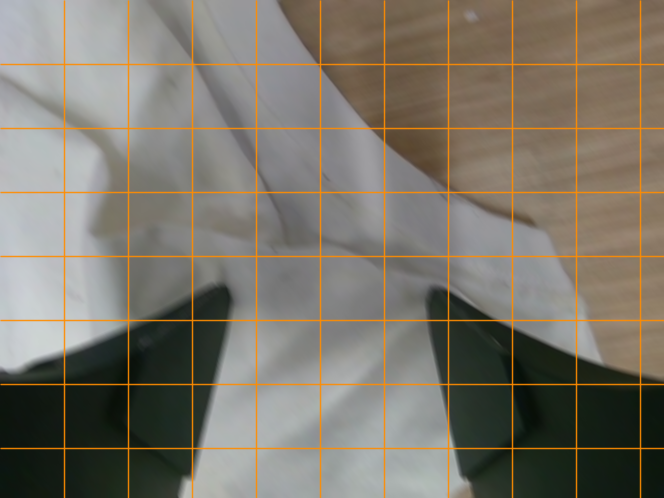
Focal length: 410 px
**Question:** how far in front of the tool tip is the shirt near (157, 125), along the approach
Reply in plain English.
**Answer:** The approach-axis offset between the TCP and the shirt near (157, 125) is 4 cm.

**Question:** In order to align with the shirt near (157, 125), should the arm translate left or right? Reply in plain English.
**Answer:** Relative to my fingers, the shirt near (157, 125) is on my left.

